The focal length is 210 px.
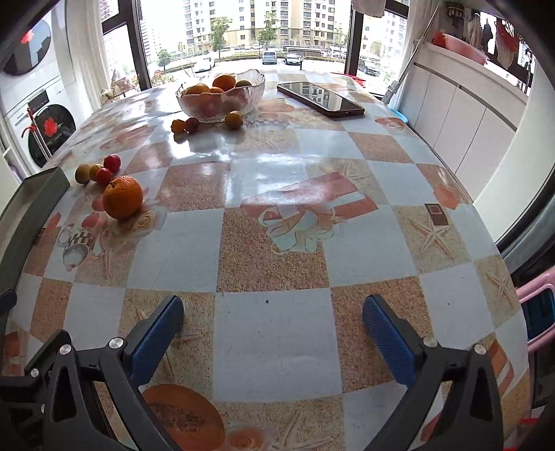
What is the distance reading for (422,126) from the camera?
116.7 centimetres

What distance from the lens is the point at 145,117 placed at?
288 mm

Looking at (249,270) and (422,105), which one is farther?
(422,105)

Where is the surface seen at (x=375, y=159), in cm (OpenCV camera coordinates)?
(10.8, -8.0, 19.2)

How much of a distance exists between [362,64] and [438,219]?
2184mm

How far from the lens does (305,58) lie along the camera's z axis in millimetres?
2303

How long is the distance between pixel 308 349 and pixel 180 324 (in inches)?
2.75

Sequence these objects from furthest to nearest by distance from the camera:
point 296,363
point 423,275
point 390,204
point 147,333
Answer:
point 390,204
point 423,275
point 296,363
point 147,333

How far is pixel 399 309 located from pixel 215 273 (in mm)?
115

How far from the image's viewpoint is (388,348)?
0.075 metres

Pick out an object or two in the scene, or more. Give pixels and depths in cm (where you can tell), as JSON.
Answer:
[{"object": "phone", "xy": [321, 99], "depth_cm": 27.3}, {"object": "glass bowl", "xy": [222, 95]}]

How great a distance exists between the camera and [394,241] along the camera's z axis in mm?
135

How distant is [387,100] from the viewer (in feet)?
4.109

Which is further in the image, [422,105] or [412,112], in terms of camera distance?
[412,112]

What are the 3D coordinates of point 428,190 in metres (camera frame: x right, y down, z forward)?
(0.154, -0.046, 0.166)

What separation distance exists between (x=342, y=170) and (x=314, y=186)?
3.8cm

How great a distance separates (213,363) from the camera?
3.69 inches

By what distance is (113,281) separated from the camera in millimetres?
118
